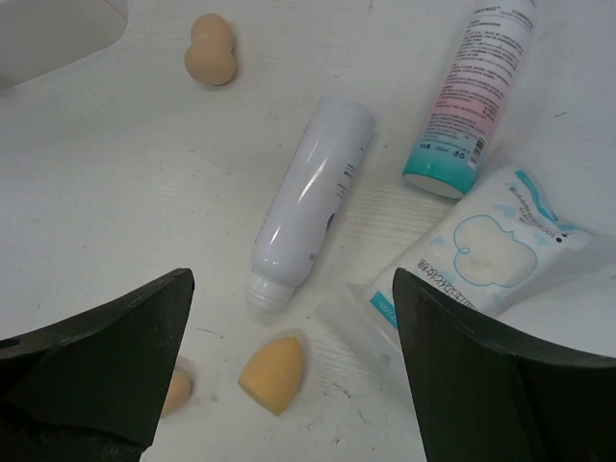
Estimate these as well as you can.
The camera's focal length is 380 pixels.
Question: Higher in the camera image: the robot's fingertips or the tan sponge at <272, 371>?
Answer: The robot's fingertips are higher in the camera image.

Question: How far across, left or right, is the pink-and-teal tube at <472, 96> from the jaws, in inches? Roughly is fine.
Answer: I'd say 4 inches to the right.

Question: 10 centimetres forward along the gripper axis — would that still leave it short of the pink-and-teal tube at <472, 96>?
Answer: yes

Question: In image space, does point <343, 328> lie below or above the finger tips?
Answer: Point <343, 328> appears below the finger tips in the shot.

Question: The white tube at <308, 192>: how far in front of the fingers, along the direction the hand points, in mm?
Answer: That'd be 97 millimetres.

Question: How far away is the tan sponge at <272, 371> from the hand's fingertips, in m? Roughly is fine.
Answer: Around 0.13 metres, I'd say.

